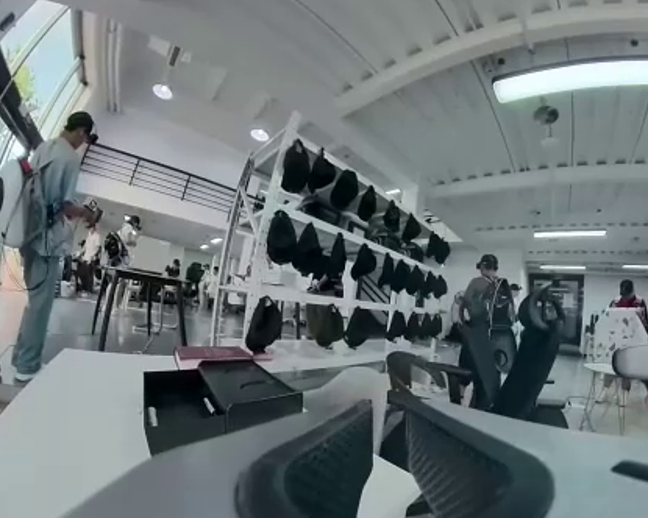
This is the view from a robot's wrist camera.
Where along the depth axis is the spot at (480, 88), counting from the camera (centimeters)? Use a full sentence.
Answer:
The spot at (480, 88) lies at roughly 146.8 centimeters from the camera.
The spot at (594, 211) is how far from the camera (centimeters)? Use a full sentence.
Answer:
The spot at (594, 211) has a depth from the camera of 217.2 centimeters.
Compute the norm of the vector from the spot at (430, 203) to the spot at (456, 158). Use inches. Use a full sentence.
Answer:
The distance from the spot at (430, 203) to the spot at (456, 158) is 36.6 inches.
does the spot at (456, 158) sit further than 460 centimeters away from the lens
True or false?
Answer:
false
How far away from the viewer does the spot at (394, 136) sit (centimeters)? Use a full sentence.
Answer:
The range from the camera to the spot at (394, 136) is 242.7 centimeters.
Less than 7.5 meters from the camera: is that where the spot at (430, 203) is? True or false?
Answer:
true
